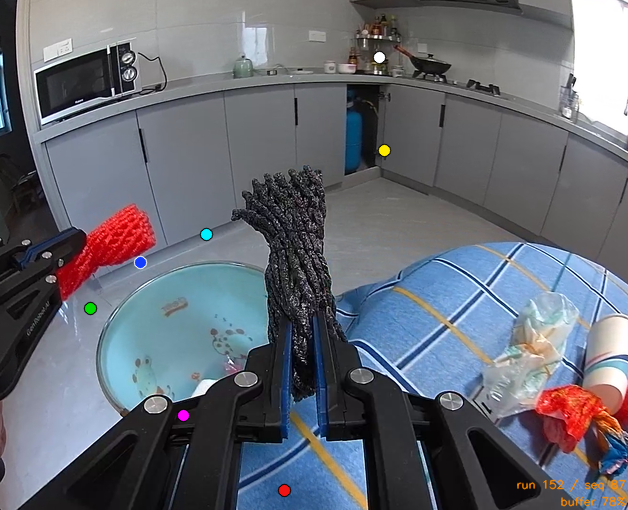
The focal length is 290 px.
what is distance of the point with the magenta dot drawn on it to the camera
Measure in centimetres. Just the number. 6.6
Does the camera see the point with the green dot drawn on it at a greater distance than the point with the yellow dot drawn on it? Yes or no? no
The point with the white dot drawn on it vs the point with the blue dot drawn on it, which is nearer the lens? point with the blue dot drawn on it
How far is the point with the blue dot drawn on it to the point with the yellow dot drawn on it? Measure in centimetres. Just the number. 180.0
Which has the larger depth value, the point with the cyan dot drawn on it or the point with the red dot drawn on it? point with the cyan dot drawn on it
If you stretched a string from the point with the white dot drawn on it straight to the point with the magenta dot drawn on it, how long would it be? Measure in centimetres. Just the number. 281.8
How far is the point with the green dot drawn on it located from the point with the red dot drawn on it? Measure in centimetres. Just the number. 132.3
